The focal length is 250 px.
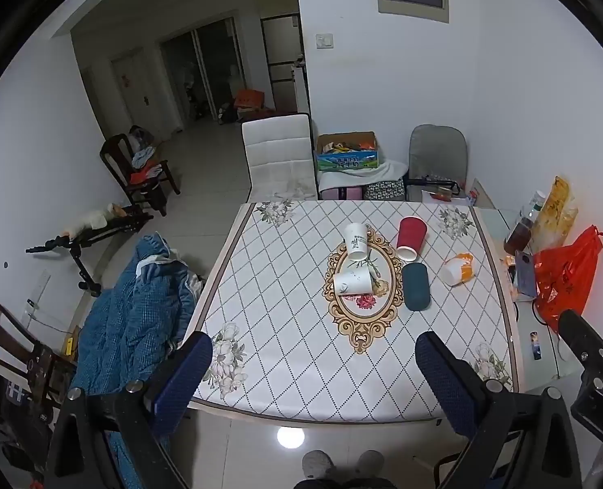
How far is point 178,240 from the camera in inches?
82.11

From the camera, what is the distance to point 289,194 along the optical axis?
1.546 metres

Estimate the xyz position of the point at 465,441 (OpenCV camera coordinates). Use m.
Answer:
(0.833, 1.003, 0.754)

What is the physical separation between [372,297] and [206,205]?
2.171 meters

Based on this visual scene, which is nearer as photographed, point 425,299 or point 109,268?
point 425,299

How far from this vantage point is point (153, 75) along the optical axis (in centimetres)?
343.0

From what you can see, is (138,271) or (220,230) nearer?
(138,271)

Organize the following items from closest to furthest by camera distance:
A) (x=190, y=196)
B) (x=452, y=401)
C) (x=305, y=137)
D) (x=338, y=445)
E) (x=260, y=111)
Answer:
1. (x=452, y=401)
2. (x=338, y=445)
3. (x=305, y=137)
4. (x=190, y=196)
5. (x=260, y=111)

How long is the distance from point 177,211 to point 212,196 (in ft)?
1.353

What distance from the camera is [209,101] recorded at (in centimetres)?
399.2

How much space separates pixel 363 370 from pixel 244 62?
4527 mm

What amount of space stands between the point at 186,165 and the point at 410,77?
3061 mm

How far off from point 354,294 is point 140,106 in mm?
5162

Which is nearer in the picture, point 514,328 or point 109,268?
point 514,328

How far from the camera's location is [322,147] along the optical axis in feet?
4.853

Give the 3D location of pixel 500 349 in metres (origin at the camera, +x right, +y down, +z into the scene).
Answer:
(0.538, 0.276, 0.466)

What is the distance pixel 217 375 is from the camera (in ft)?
1.751

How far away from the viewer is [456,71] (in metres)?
0.975

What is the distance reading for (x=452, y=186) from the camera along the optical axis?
1.350 metres

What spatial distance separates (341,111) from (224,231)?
1.343 metres

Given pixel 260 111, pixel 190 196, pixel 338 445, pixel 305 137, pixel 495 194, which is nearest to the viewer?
pixel 338 445

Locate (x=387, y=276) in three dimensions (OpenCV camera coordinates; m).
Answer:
(0.245, 0.091, 0.675)

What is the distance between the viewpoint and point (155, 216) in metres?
2.431
